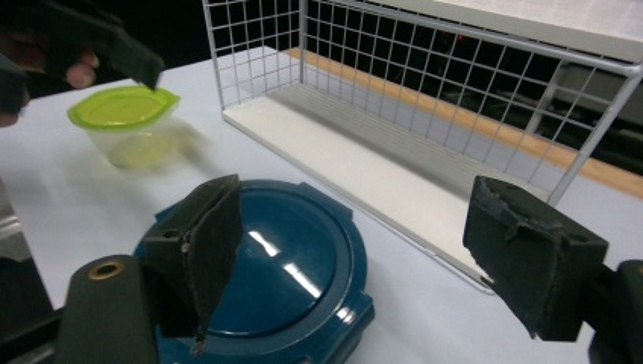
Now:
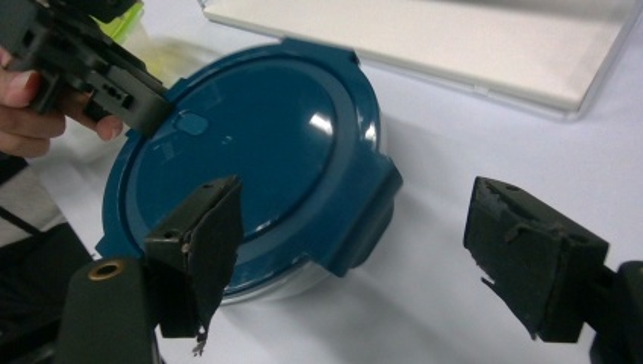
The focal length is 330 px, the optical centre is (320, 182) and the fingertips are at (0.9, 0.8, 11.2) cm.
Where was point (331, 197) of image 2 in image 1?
[323, 325]
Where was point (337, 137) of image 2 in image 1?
[332, 274]
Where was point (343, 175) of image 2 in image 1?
[335, 308]
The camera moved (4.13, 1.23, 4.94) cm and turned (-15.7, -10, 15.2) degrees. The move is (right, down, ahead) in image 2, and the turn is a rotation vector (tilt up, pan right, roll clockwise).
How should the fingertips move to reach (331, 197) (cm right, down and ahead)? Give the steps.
Same point in image 1: (323, 325)
Lens distortion: small
Corrected for the turn = (323, 325) rotated by (15.7, 10, -15.2) degrees = (403, 217)
Parallax in x = 403 - 331 = 72 px
Pixels from centre = 403 - 320 = 83 px
Depth = (focal length * move right - pixels from centre * move ahead) / parallax = (330 * 4.13 - 83 * 4.94) / 72 = (1362.9 - 410.02) / 72 = 952.88 / 72 = 13.2 cm
Right of the camera = (x - centre x) * depth / focal length = (331 - 320) * 13.2 / 330 = 0.4 cm
Down from the camera = (y - centre y) * depth / focal length = (197 - 182) * 13.2 / 330 = 0.6 cm
Offset = (right, down, depth) - fingertips = (0.4, 0.6, 13.2) - (0.9, 0.8, 11.2) = (-0.5, -0.2, 2.0) cm
Would closing now pinch that exact spot? no
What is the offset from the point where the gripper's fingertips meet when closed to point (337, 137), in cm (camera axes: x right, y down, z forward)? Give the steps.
Same point in image 1: (332, 274)
Lens distortion: small
Corrected for the turn = (332, 274) rotated by (15.7, 10, -15.2) degrees = (401, 169)
Parallax in x = 401 - 337 = 64 px
Pixels from centre = 401 - 320 = 81 px
Depth = (focal length * move right - pixels from centre * move ahead) / parallax = (330 * 4.13 - 81 * 4.94) / 64 = (1362.9 - 400.14) / 64 = 962.76 / 64 = 15.0 cm
Right of the camera = (x - centre x) * depth / focal length = (337 - 320) * 15.0 / 330 = 0.8 cm
Down from the camera = (y - centre y) * depth / focal length = (137 - 182) * 15.0 / 330 = -2.0 cm
Offset = (right, down, depth) - fingertips = (0.8, -2.0, 15.0) - (0.9, 0.8, 11.2) = (-0.1, -2.8, 3.8) cm
Would closing now pinch that exact spot? no
